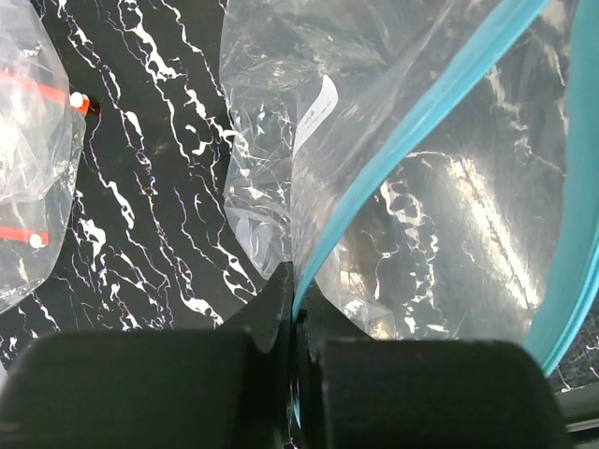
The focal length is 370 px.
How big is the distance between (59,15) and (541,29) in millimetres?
425

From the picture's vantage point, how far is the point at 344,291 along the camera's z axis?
310 millimetres

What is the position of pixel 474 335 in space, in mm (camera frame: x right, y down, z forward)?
(137, 85, 285)

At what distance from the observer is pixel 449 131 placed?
26.9 centimetres

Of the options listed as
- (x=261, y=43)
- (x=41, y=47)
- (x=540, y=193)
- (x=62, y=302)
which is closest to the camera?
(x=540, y=193)

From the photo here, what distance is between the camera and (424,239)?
286 mm

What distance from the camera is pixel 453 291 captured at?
0.936 ft

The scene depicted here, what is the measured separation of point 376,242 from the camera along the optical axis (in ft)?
0.977

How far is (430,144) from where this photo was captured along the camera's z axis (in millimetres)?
274

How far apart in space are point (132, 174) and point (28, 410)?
36.4 centimetres

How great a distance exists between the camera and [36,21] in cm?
36.6

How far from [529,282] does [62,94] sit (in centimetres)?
45.5

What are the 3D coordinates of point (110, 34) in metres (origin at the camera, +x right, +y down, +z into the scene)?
(-0.181, -0.185, 0.344)

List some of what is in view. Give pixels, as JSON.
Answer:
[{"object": "teal-blue zipper", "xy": [412, 131]}]

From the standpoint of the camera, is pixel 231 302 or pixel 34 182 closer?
pixel 231 302

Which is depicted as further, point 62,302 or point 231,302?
point 62,302

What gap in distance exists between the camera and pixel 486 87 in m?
0.257

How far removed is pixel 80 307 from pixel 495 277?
424 millimetres
